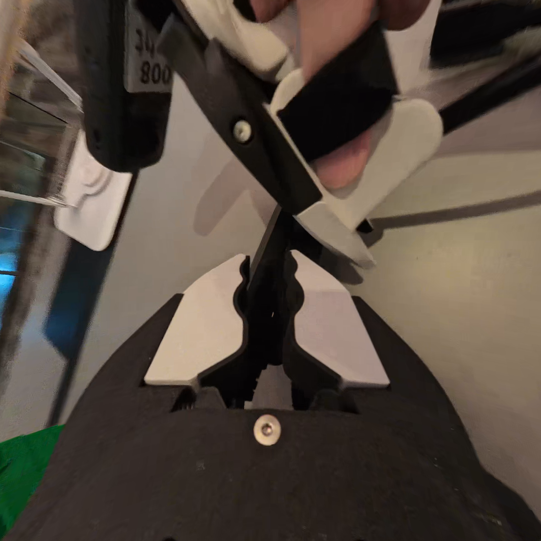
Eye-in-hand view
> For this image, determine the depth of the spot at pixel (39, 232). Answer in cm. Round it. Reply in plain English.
Seen from the camera, the spot at pixel (39, 232) lies at a depth of 207 centimetres.
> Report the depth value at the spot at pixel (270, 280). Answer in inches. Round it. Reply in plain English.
Relative to the camera, the spot at pixel (270, 280) sits at a depth of 5 inches.
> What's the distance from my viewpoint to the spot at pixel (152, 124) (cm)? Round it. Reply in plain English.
The spot at pixel (152, 124) sits 13 centimetres from the camera.
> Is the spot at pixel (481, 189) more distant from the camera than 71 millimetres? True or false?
True
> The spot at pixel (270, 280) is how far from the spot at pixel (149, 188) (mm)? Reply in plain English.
distance from the spot at pixel (149, 188) to the spot at pixel (270, 280) is roughly 243 millimetres
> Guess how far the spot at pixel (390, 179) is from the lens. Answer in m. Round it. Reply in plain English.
Relative to the camera, the spot at pixel (390, 179) sits at a depth of 0.09 metres.
